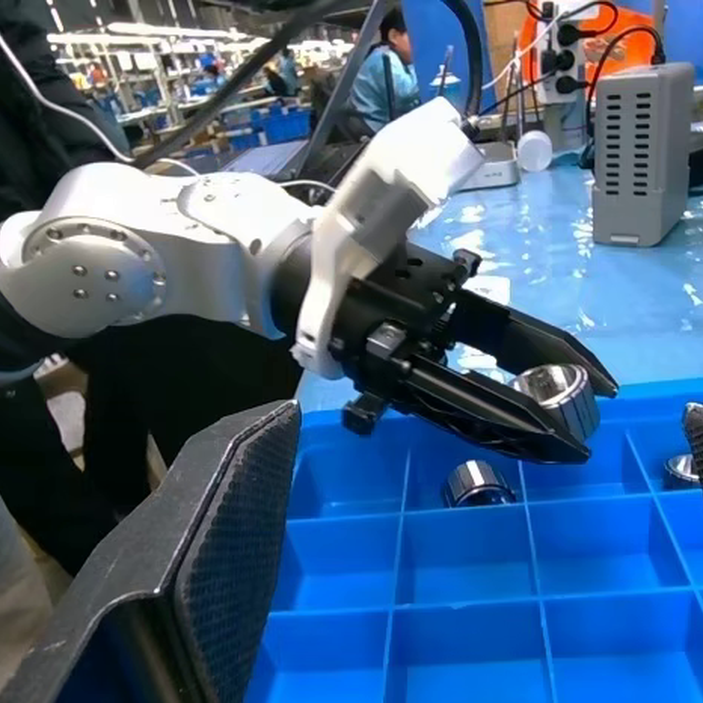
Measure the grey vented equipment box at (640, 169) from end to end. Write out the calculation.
Actual size ≈ 17.7 cm
Edge pixels: (637, 245), (645, 66)
Apparent size = √((645 − 637)² + (245 − 66)²) = 179 px
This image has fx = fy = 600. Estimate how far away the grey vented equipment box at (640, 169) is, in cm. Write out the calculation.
Distance = focal length × actual size ÷ apparent size = 600 × 17.7 ÷ 179 = 59.3 cm
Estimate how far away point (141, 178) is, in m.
0.252
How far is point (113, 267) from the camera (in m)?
0.235
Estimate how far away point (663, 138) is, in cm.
58.1
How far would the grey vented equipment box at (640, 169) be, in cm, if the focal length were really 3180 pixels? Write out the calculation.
Distance = focal length × actual size ÷ apparent size = 3180 × 17.7 ÷ 179 = 314.4 cm
